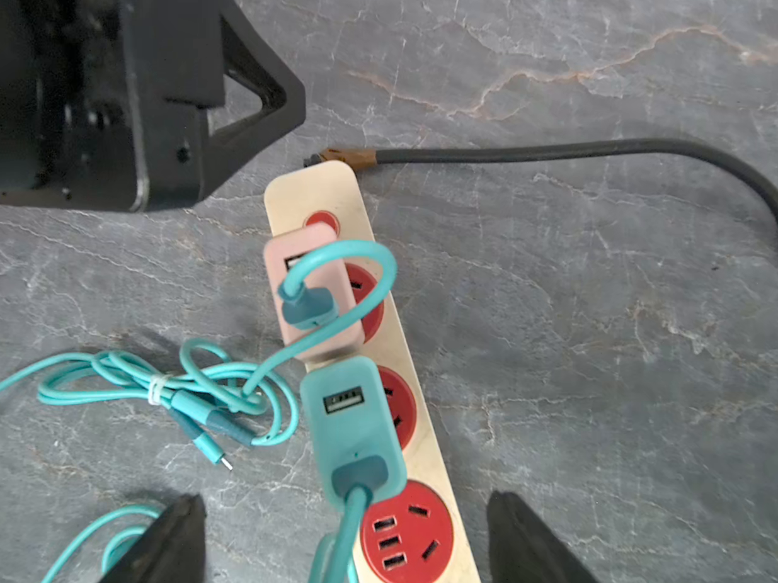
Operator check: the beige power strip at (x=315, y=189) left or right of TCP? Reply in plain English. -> With respect to the fingers, the beige power strip at (x=315, y=189) is located on the left.
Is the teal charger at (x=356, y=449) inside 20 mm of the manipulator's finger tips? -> no
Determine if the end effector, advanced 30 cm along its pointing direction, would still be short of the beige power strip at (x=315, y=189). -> no
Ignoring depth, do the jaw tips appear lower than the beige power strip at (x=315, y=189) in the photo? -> Yes.
